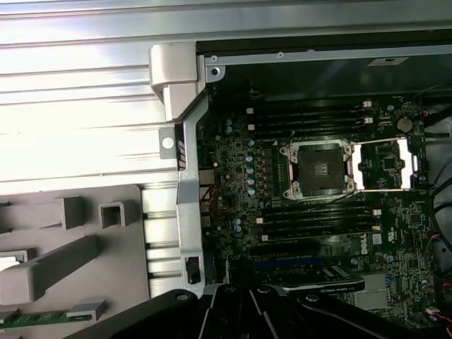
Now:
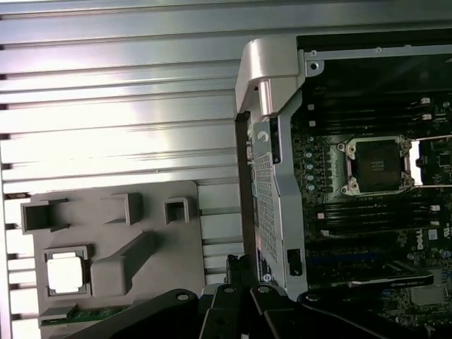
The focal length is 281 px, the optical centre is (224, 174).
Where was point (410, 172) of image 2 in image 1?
[353, 176]
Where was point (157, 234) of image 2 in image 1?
[100, 238]
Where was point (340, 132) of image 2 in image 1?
[283, 136]
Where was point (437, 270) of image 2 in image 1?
[380, 274]
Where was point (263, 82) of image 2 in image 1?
[165, 88]
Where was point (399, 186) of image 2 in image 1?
[343, 190]
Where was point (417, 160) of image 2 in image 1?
[359, 164]
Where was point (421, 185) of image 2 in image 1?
[363, 189]
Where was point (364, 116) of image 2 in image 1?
[307, 120]
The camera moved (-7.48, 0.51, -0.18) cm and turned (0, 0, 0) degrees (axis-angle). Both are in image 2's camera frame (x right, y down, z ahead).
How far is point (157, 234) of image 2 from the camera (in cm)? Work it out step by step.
Same point in image 1: (100, 238)
Lens distortion: small
Without the rotation = (100, 238) rotated by (0, 0, 0) degrees = (100, 238)
Parallax in x = 100 − 157 = -57 px
Pixels from centre = 100 − 224 = -124 px
Depth = (focal length × move right − pixels from centre × move ahead) / parallax = (281 × (-7.48) − (-124) × (-0.18)) / (-57) = (-2101.88 − 22.32) / (-57) = -2124.2 / (-57) = 37.3 cm
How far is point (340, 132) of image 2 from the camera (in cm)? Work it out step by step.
Same point in image 1: (283, 136)
Lens distortion: small
Without the rotation = (283, 136) rotated by (0, 0, 0) degrees = (283, 136)
Parallax in x = 283 − 340 = -57 px
Pixels from centre = 283 − 224 = 59 px
Depth = (focal length × move right − pixels from centre × move ahead) / parallax = (281 × (-7.48) − 59 × (-0.18)) / (-57) = (-2101.88 − (-10.62)) / (-57) = -2091.26 / (-57) = 36.7 cm
